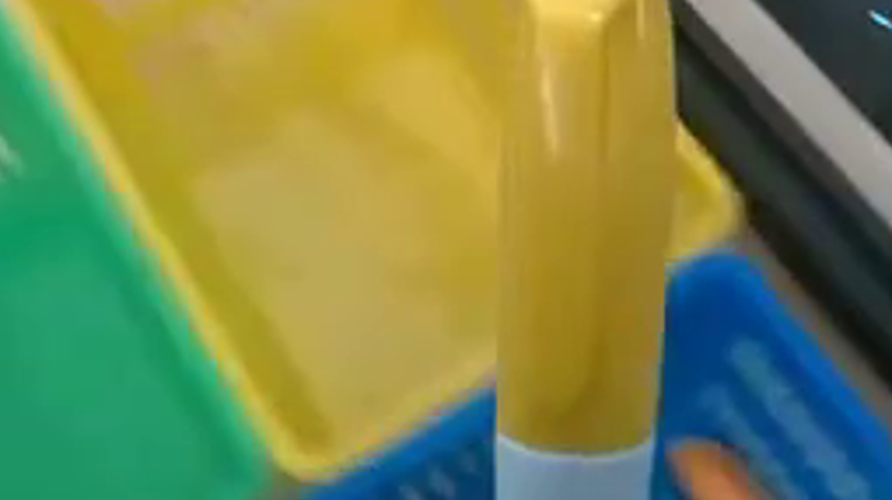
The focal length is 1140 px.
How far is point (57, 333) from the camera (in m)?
0.306
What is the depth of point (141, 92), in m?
0.313
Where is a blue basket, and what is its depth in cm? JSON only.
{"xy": [764, 396], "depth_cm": 25.3}
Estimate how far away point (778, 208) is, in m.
0.291
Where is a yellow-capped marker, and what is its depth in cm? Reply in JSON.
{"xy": [592, 127], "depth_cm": 7.5}
